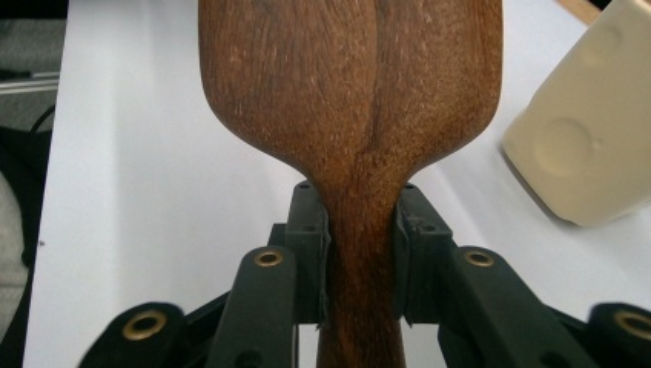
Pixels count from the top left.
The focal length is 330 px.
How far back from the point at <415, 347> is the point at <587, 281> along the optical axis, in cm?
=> 3.0 cm
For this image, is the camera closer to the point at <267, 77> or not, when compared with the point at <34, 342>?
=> Yep
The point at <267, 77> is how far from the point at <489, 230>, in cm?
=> 17.7 cm
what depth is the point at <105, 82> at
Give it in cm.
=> 22.8 cm
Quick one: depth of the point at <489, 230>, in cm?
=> 19.8 cm
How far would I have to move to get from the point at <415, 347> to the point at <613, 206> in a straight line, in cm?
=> 13.0 cm
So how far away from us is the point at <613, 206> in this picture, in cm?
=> 17.6 cm
